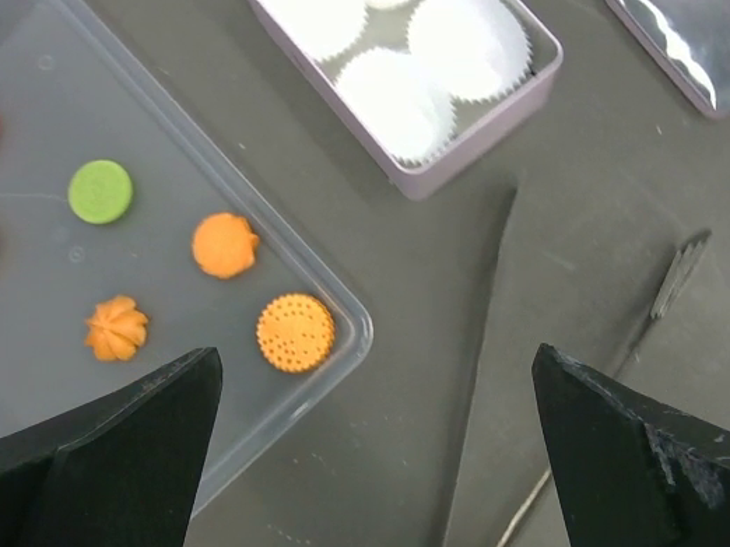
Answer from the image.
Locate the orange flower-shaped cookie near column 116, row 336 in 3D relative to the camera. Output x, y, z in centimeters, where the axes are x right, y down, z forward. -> (-16.4, 2.9, 35.0)
